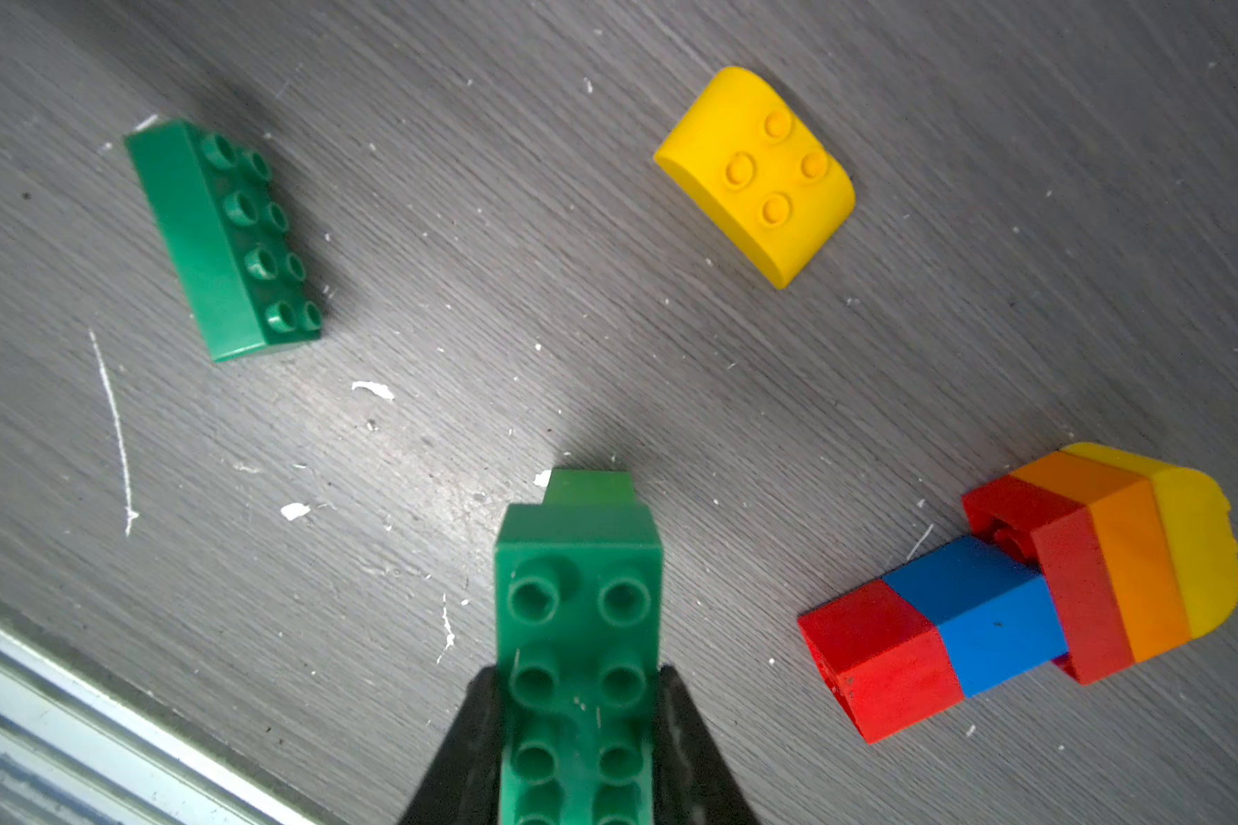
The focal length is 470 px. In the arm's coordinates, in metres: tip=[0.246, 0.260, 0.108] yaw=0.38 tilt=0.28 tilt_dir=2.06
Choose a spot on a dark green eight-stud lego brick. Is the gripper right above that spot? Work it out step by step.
Dark green eight-stud lego brick: pixel (228, 238)
Where the gripper would land: (587, 689)
Error right in the picture ~ -0.110 m
Error up in the picture ~ 0.091 m
Picture right, in the arm's axes = (cos(yaw), sin(yaw)) = (cos(0.38), sin(0.38)) = (0.929, 0.371)
Picture up, in the arm's axes = (-sin(yaw), cos(yaw)) = (-0.371, 0.929)
Move = error right * picture right + error up * picture up = -0.110 * (0.929, 0.371) + 0.091 * (-0.371, 0.929) = (-0.136, 0.044) m
Target = tip + move = (0.246, 0.260) + (-0.136, 0.044) = (0.110, 0.304) m
Distance to move = sqrt((-0.136)**2 + 0.044**2) = 0.143 m
Lined up (within 0.02 m)? 0.143 >= 0.02, so no
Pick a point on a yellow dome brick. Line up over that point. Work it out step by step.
Yellow dome brick: pixel (760, 173)
Where the gripper would land: (587, 689)
Error right in the picture ~ 0.050 m
Error up in the picture ~ 0.110 m
Picture right, in the arm's axes = (cos(yaw), sin(yaw)) = (cos(0.38), sin(0.38)) = (0.929, 0.371)
Picture up, in the arm's axes = (-sin(yaw), cos(yaw)) = (-0.371, 0.929)
Move = error right * picture right + error up * picture up = 0.050 * (0.929, 0.371) + 0.110 * (-0.371, 0.929) = (0.006, 0.121) m
Target = tip + move = (0.246, 0.260) + (0.006, 0.121) = (0.252, 0.381) m
Distance to move = sqrt(0.006**2 + 0.121**2) = 0.121 m
Lined up before moving (within 0.02 m)? 0.121 >= 0.02, so no
